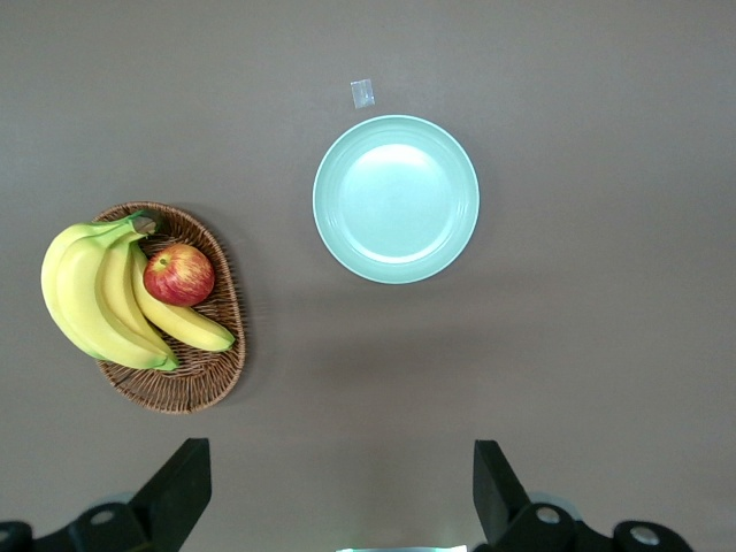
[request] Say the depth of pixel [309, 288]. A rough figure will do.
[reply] From where the picture was taken, pixel [309, 288] is about 58 centimetres away.
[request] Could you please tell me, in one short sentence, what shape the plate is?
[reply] The plate is round.
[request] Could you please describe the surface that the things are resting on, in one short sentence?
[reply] They are resting on a plain, smooth grey surface.
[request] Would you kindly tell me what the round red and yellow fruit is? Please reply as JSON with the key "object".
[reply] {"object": "apple"}
